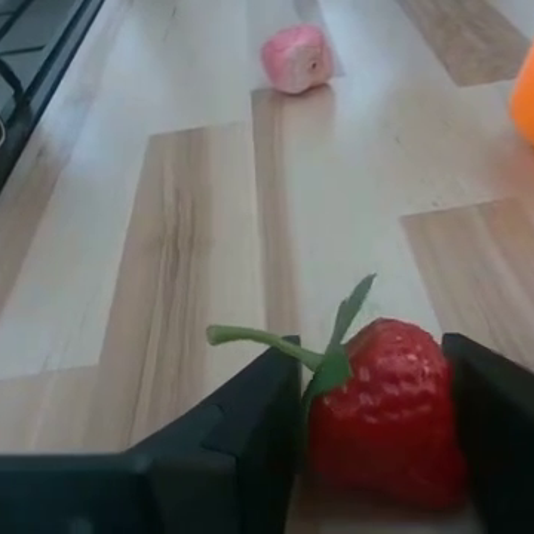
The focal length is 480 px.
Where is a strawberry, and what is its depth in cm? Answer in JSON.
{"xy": [384, 408], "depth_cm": 8.3}
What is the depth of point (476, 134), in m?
0.172
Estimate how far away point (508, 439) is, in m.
0.074
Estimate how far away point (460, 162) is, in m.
0.161
